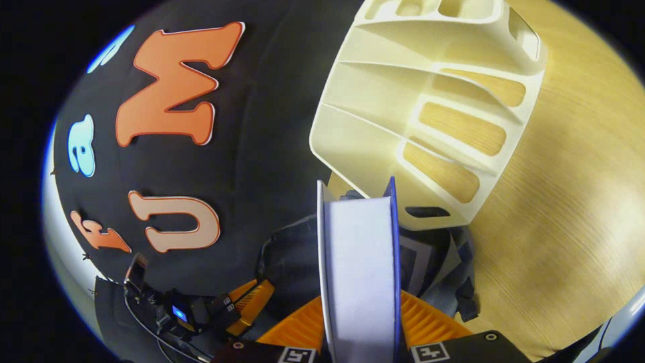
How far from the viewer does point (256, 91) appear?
17.90 inches

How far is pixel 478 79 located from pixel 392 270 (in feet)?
1.149

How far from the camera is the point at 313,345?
2.81 inches

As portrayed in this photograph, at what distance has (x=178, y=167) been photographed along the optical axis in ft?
1.510

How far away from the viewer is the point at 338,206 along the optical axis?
0.113m

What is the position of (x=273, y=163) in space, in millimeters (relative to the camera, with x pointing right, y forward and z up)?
(-140, 594, 59)

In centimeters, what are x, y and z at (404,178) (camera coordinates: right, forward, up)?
(14.2, 35.1, 0.9)

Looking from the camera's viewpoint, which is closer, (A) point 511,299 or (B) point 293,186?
(A) point 511,299

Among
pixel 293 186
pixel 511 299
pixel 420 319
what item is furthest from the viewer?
pixel 293 186

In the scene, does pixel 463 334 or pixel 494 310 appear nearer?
pixel 463 334

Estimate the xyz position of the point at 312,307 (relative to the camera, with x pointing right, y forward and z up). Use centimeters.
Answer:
(-0.9, 10.9, -8.5)

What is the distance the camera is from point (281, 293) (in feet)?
0.959

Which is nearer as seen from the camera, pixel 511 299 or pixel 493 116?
pixel 511 299

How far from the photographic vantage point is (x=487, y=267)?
0.200 meters

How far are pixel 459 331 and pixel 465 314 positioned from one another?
0.206 meters

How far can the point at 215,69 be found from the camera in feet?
1.231

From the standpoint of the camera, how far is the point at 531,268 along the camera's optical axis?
0.138 m

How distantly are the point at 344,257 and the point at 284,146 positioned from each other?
0.513 metres

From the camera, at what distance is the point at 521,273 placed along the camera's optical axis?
150 millimetres

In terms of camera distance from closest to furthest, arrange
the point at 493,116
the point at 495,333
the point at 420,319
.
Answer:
1. the point at 495,333
2. the point at 420,319
3. the point at 493,116

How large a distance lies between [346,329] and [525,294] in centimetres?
24.6

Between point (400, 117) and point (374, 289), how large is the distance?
0.362 metres

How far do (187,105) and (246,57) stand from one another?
179 millimetres
